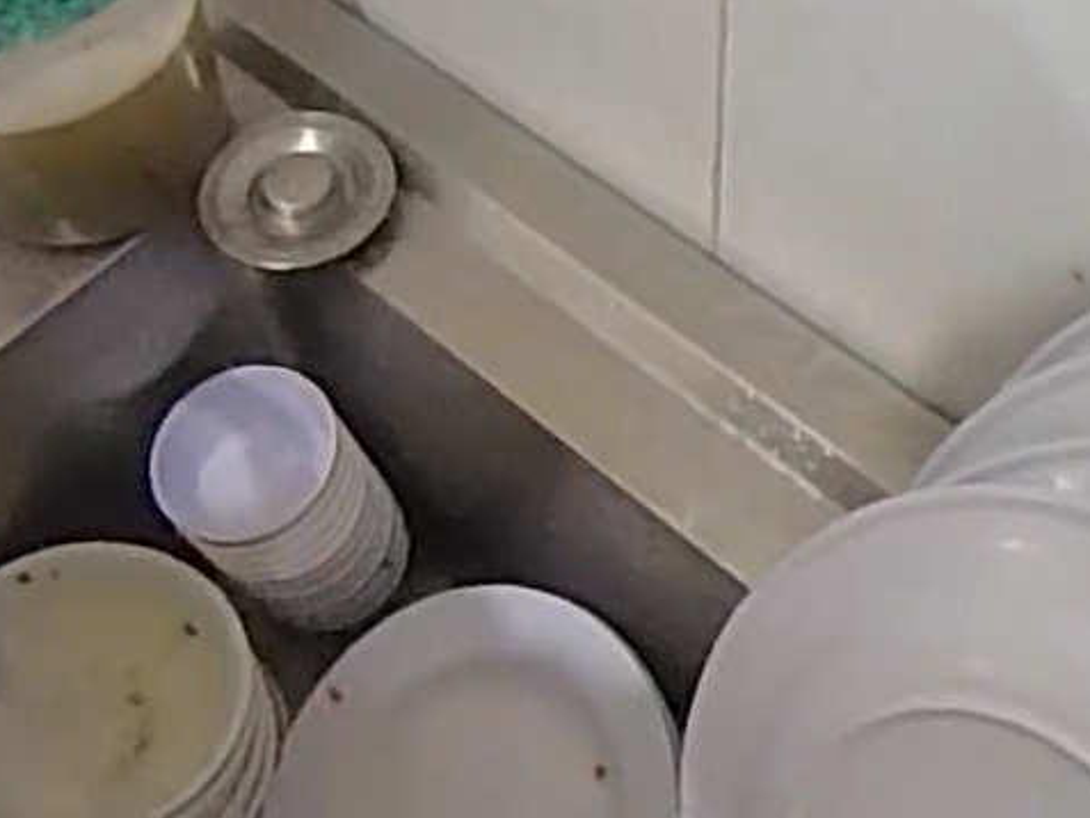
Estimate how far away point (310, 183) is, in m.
0.734
